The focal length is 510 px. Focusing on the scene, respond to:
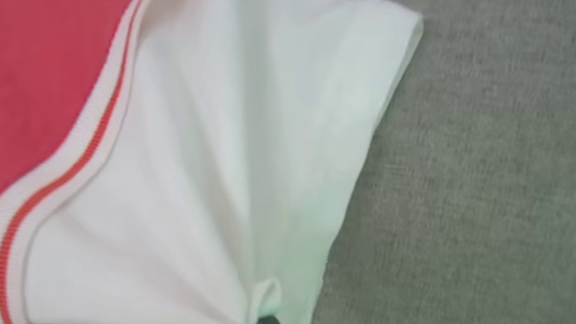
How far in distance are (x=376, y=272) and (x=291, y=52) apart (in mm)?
71

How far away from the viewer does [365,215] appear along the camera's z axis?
0.16 m

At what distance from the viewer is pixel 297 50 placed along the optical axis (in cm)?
15.8

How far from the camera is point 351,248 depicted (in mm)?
160

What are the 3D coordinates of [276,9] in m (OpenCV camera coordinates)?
(-0.004, -0.045, 0.161)

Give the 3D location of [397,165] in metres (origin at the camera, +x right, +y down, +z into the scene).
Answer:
(0.032, 0.002, 0.158)

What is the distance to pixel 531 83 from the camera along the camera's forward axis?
0.15 meters

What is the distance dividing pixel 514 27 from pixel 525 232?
0.186 ft

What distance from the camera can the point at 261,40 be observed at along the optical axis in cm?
15.6

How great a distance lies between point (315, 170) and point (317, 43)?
38mm

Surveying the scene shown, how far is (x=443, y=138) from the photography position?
155 mm

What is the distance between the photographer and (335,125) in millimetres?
152

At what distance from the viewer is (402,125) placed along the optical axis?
15.9 centimetres

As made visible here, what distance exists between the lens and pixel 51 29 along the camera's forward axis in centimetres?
18.6

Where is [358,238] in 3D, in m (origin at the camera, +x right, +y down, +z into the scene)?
(0.022, 0.024, 0.160)

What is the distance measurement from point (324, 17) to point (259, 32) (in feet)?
0.07
